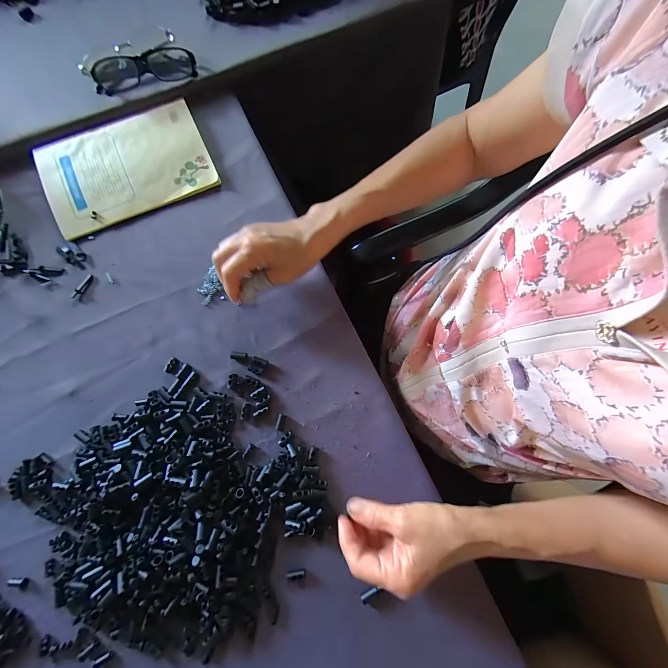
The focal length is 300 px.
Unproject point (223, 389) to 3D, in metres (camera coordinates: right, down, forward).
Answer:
(-0.127, 0.064, 0.343)

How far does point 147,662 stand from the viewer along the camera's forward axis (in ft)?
0.97

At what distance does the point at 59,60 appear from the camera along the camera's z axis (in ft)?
1.40

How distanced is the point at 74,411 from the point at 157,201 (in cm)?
27.6

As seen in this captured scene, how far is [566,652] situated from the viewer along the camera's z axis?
0.63 m

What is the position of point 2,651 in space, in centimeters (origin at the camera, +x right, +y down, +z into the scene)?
(-32.3, 31.0, 29.2)

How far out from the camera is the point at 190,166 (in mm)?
400

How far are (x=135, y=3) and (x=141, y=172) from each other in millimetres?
285

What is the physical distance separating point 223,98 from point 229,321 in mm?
341

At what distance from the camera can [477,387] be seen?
280 mm

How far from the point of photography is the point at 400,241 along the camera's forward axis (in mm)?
426

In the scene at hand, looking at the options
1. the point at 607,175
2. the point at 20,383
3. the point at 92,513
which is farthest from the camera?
the point at 20,383

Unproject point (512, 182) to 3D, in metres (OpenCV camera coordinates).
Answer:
(0.235, -0.200, 0.395)

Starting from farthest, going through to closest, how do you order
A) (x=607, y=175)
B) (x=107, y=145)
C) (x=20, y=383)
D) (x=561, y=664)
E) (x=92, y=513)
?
(x=561, y=664) → (x=107, y=145) → (x=20, y=383) → (x=92, y=513) → (x=607, y=175)

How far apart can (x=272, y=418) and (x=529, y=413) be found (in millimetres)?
247

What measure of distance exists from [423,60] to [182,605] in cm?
86.2

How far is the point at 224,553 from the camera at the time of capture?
0.961 ft

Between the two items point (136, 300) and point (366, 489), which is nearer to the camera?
point (366, 489)

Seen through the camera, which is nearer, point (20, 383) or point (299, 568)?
point (299, 568)

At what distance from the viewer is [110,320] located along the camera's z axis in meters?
0.36

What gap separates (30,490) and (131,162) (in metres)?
0.41

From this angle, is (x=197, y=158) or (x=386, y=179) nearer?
(x=386, y=179)

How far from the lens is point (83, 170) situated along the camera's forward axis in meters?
0.39
